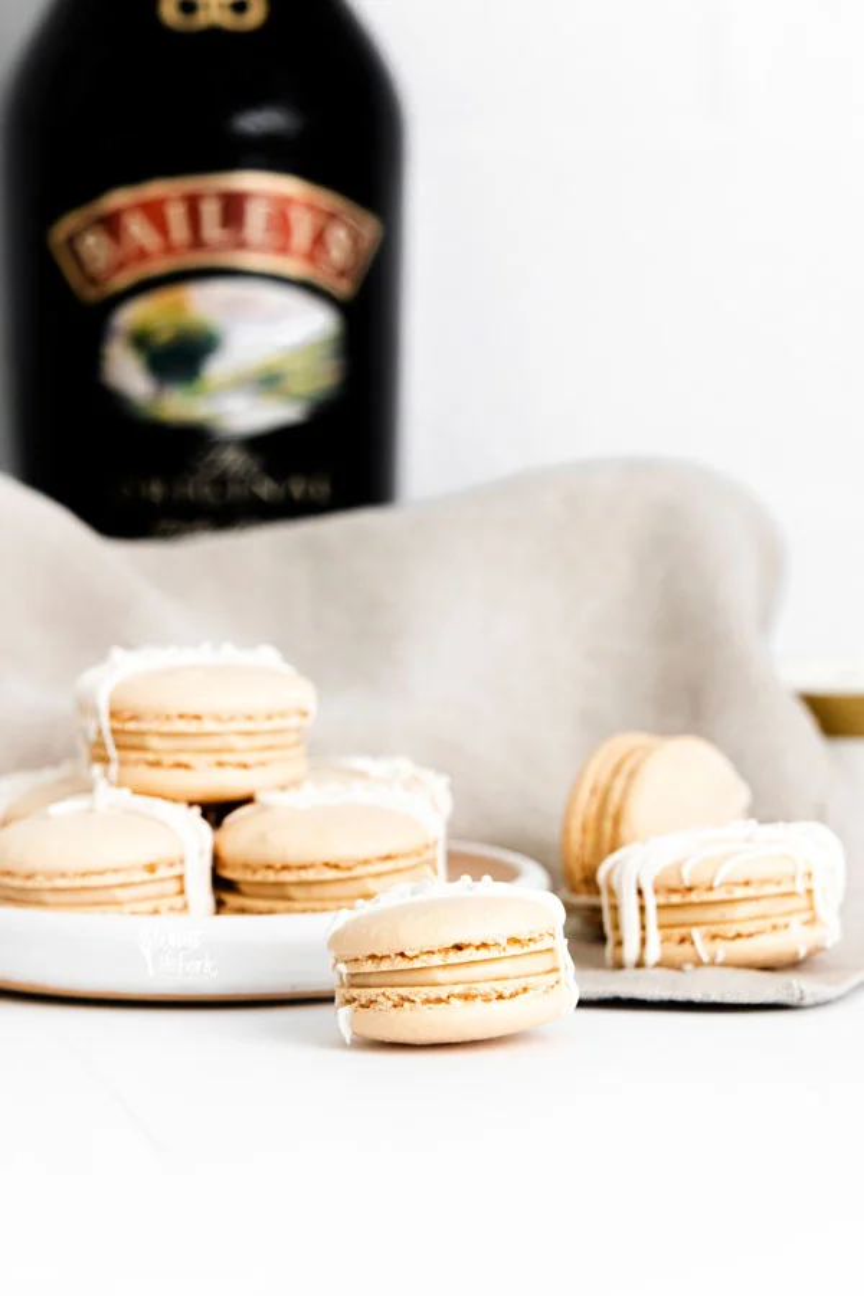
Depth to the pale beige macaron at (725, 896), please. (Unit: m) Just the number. 0.506
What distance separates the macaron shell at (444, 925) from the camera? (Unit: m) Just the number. 0.451
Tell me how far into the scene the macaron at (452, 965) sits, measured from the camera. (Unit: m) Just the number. 0.453
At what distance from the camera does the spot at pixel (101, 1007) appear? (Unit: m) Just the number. 0.490
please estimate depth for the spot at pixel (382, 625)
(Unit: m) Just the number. 0.653
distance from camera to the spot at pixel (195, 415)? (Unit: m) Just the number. 0.697
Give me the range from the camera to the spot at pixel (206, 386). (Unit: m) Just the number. 0.694
